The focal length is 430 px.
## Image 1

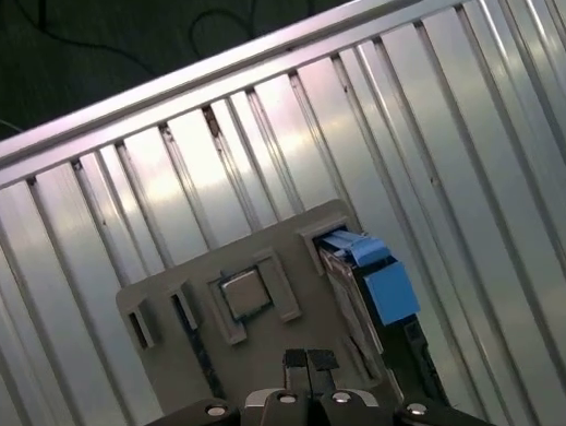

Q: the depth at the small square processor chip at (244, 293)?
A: 35.1 cm
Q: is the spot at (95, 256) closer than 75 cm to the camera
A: yes
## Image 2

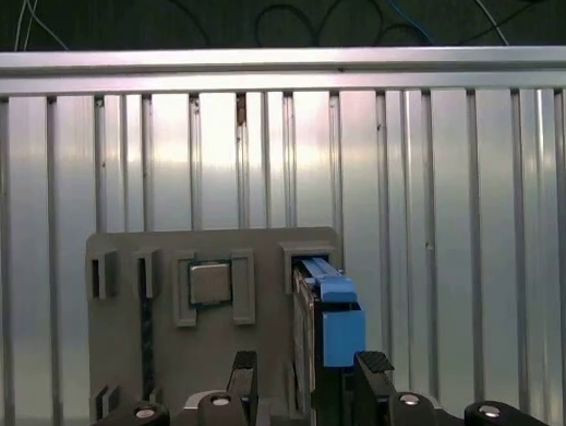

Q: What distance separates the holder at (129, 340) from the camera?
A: 35.4 cm
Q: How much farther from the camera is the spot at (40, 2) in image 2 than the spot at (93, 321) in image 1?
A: 81.5 cm
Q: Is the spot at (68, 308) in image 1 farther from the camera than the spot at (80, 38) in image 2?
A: no
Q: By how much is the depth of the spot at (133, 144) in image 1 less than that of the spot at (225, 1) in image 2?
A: 82.4 cm
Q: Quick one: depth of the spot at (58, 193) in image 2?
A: 36.0 cm
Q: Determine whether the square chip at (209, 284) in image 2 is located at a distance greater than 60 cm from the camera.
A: no
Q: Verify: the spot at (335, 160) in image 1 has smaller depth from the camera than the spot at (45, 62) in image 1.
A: yes
